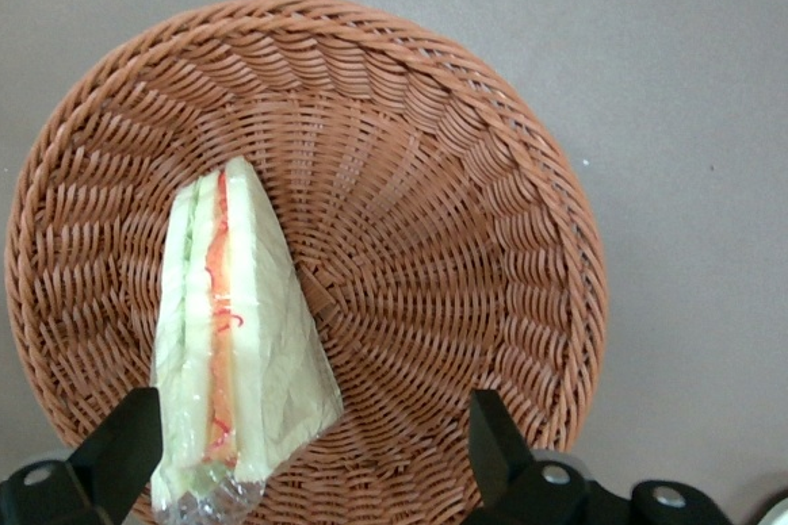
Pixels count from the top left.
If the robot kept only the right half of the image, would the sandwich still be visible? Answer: no
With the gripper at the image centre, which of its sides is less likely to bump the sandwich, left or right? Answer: right
